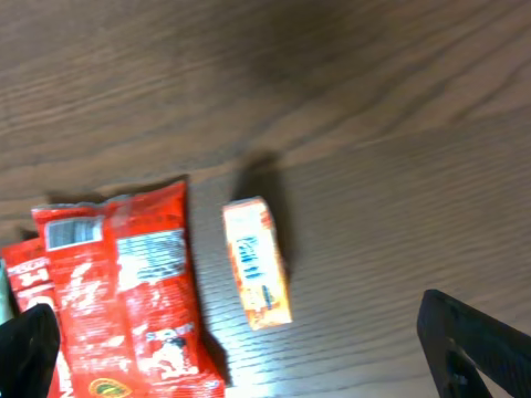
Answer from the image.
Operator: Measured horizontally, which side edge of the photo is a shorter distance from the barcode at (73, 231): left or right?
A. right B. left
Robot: B.
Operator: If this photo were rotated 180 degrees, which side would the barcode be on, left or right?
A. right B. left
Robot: A.
